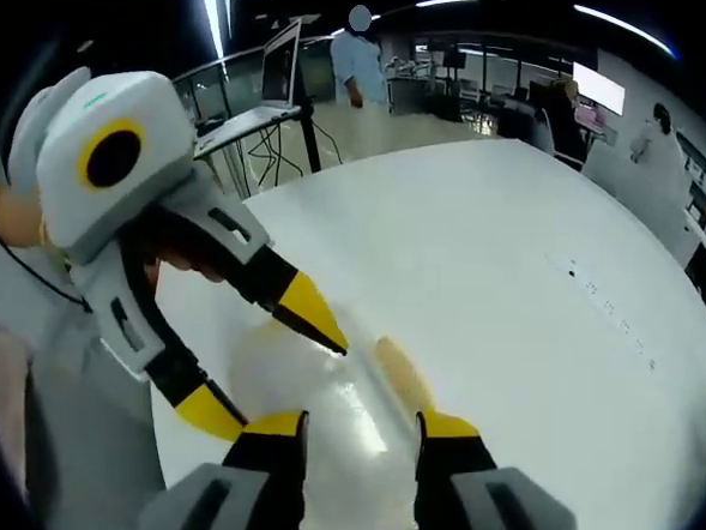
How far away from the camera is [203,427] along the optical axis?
0.268ft

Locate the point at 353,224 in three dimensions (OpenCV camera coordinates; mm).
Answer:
(0, -62, 385)

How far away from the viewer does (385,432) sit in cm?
17.6

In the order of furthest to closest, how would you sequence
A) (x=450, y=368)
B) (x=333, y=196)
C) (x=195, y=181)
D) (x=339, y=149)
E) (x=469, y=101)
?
1. (x=469, y=101)
2. (x=339, y=149)
3. (x=333, y=196)
4. (x=450, y=368)
5. (x=195, y=181)

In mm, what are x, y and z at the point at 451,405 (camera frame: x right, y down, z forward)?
(87, 122, 184)

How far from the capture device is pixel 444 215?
0.385m

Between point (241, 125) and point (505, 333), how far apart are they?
2.248 feet

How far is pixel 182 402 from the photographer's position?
81 millimetres

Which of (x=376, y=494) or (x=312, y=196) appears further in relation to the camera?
(x=312, y=196)

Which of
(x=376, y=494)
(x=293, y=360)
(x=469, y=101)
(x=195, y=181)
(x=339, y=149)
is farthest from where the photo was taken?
(x=469, y=101)

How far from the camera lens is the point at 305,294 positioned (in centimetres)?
12.8

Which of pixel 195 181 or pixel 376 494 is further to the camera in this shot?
pixel 376 494

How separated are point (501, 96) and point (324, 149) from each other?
10.219ft

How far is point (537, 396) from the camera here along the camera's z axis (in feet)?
0.561

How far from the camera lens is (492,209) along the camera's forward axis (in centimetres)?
39.3

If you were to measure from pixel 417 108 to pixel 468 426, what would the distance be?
193.24 inches

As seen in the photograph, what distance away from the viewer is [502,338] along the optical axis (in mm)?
223

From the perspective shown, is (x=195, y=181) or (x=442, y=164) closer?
(x=195, y=181)

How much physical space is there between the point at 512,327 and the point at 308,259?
268mm

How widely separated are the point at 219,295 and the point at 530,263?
435 mm

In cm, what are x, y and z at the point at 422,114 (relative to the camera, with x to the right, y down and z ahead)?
(124.7, -281.1, 394.2)

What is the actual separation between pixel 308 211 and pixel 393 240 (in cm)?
16.5

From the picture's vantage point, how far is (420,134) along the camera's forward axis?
2914 mm
